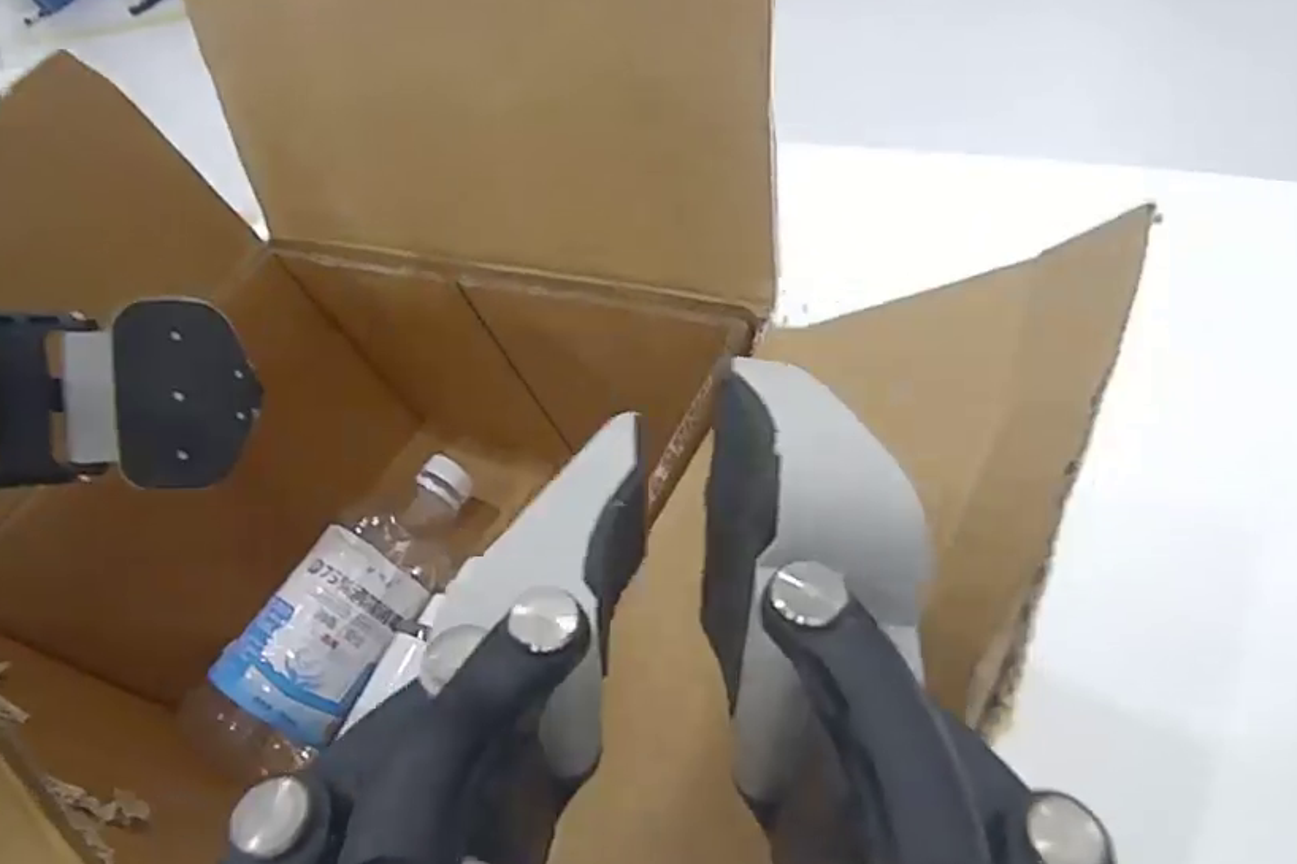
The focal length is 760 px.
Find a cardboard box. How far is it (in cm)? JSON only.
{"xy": [517, 195], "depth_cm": 28.2}
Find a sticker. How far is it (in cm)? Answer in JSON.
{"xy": [306, 655], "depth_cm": 35.2}
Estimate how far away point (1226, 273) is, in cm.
37.9
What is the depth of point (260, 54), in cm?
33.1
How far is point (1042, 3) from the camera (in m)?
1.587
